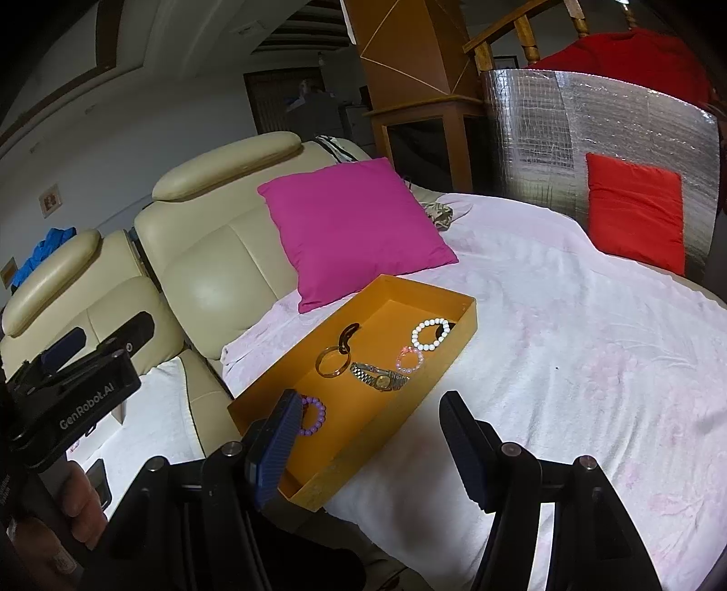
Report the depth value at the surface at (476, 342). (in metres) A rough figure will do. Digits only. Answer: 0.42
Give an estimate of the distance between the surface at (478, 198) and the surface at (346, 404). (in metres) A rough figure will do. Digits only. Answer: 0.74
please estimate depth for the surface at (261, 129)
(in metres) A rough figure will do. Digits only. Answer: 3.37
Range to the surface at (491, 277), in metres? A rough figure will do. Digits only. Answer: 0.56
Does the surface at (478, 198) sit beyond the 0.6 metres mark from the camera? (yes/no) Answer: Yes
